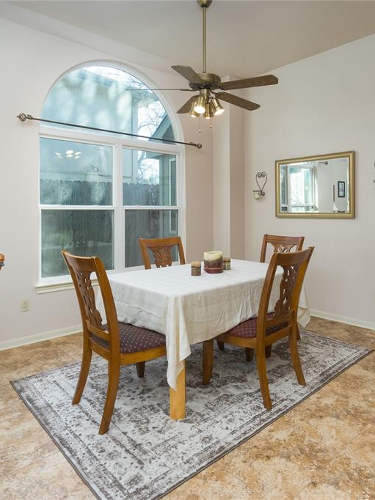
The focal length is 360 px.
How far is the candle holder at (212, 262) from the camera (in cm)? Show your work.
Opposite edges: (213, 250), (213, 274)
Physical span ≈ 17.9 cm
Span in the image = 274 − 250 = 24 px
Depth = focal length × physical span / span in the image = 360 × 17.9 / 24 = 268.5 cm
